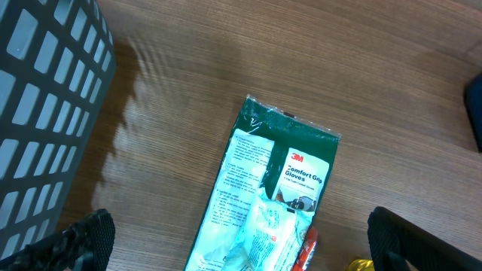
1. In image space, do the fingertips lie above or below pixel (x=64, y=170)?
below
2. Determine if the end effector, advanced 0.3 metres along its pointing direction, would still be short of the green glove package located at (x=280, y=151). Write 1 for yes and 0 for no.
0
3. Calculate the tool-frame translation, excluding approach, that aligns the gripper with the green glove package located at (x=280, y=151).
0.048 metres right, 0.079 metres down
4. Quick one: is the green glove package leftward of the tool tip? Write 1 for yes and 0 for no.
0
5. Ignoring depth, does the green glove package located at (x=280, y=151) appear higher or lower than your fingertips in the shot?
higher
